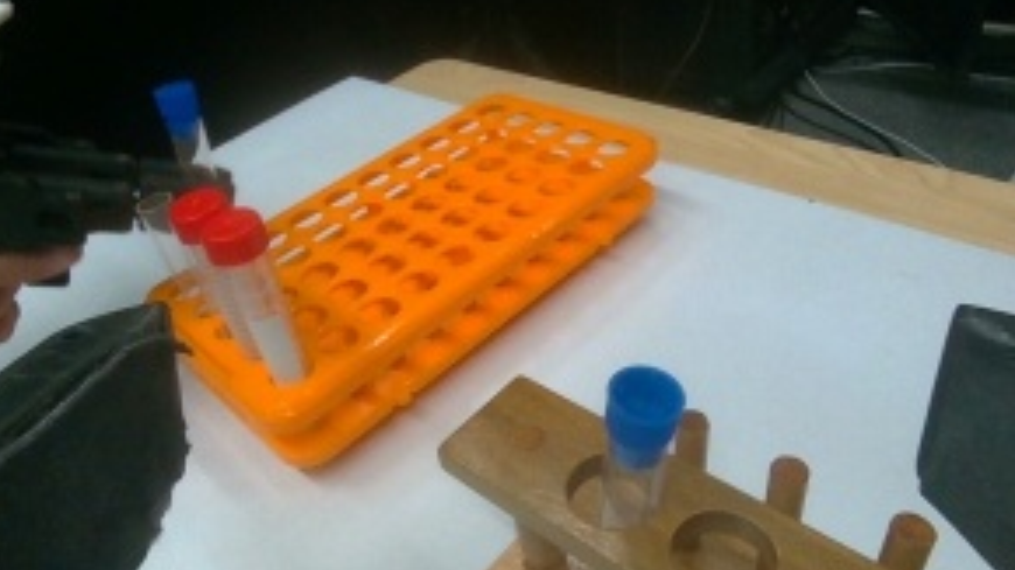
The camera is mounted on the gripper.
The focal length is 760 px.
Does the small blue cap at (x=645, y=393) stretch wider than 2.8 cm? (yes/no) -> no
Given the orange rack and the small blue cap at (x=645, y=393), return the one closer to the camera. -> small blue cap
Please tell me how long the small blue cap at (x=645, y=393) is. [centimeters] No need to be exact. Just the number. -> 2
